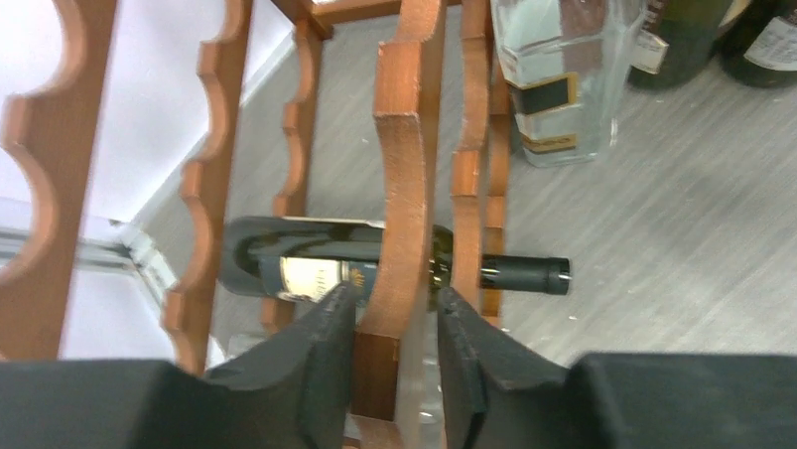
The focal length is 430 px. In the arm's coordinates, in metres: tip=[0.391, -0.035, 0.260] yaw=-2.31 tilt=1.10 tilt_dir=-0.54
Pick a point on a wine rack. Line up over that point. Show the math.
Wine rack: pixel (50, 113)
Spot straight below the gripper: (394, 292)
Offset right in the image ≈ -0.185 m
Offset up in the image ≈ 0.095 m
Image right, in the arm's axes = (cos(yaw), sin(yaw)) = (cos(-2.31), sin(-2.31)) = (-0.674, -0.739)
Image up, in the arm's axes = (-sin(yaw), cos(yaw)) = (0.739, -0.674)
Move = offset right × image right + offset up × image up = -0.185 × (-0.674, -0.739) + 0.095 × (0.739, -0.674) = (0.195, 0.073) m
Goal = tip + move = (0.391, -0.035) + (0.195, 0.073) = (0.586, 0.038) m
Length of the move = √(0.195² + 0.073²) = 0.208 m
Lined up before moving (within 0.02 m)? 0.208 ≥ 0.02, so no
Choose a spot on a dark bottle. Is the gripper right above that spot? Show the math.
Dark bottle: pixel (771, 49)
Spot straight below the gripper: (394, 292)
Offset right in the image ≈ 0.193 m
Offset up in the image ≈ 0.167 m
Image right, in the arm's axes = (cos(yaw), sin(yaw)) = (cos(-2.31), sin(-2.31)) = (-0.674, -0.739)
Image up, in the arm's axes = (-sin(yaw), cos(yaw)) = (0.739, -0.674)
Move = offset right × image right + offset up × image up = 0.193 × (-0.674, -0.739) + 0.167 × (0.739, -0.674) = (-0.007, -0.255) m
Goal = tip + move = (0.391, -0.035) + (-0.007, -0.255) = (0.384, -0.290) m
Length of the move = √((-0.007)² + (-0.255)²) = 0.255 m
Lined up (within 0.02 m)? 0.255 ≥ 0.02, so no
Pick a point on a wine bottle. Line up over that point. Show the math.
Wine bottle: pixel (289, 257)
Spot straight below the gripper: (394, 292)
Offset right in the image ≈ -0.157 m
Offset up in the image ≈ 0.041 m
Image right, in the arm's axes = (cos(yaw), sin(yaw)) = (cos(-2.31), sin(-2.31)) = (-0.674, -0.739)
Image up, in the arm's axes = (-sin(yaw), cos(yaw)) = (0.739, -0.674)
Move = offset right × image right + offset up × image up = -0.157 × (-0.674, -0.739) + 0.041 × (0.739, -0.674) = (0.136, 0.088) m
Goal = tip + move = (0.391, -0.035) + (0.136, 0.088) = (0.527, 0.053) m
Length of the move = √(0.136² + 0.088²) = 0.162 m
Lined up before moving (within 0.02 m)? 0.162 ≥ 0.02, so no
